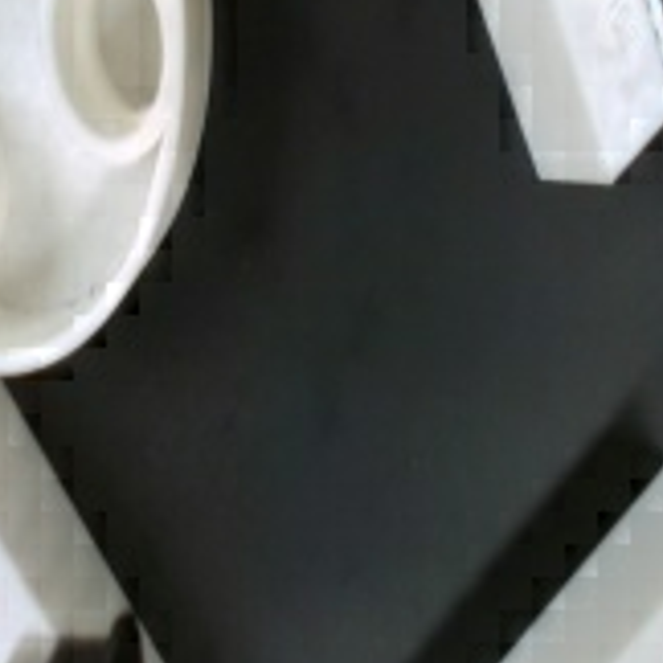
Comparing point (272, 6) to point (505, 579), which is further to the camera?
point (505, 579)

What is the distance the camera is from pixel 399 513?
0.676ft

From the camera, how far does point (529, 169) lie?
0.187 metres

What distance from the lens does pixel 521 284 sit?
19.3cm

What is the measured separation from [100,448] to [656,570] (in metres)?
0.168

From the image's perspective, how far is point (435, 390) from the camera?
199 mm

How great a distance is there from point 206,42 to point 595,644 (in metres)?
0.147

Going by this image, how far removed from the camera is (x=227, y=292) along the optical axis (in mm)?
196

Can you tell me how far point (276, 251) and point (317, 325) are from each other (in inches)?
0.69

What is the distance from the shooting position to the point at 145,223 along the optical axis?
16.0 centimetres

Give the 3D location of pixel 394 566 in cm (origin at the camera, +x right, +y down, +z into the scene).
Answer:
(2.1, 4.3, 20.9)

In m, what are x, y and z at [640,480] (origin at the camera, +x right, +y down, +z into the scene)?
(0.099, 0.027, 0.202)

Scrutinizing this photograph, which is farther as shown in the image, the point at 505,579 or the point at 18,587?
the point at 505,579

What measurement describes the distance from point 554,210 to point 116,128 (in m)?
0.122

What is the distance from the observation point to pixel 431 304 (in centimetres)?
19.5

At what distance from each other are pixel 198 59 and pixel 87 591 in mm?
96

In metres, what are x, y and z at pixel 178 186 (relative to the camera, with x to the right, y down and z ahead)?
(-0.038, -0.020, 0.165)

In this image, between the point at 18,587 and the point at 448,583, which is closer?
the point at 18,587

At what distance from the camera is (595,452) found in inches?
7.90

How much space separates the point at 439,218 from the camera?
19.0 cm

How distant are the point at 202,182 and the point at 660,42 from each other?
123mm
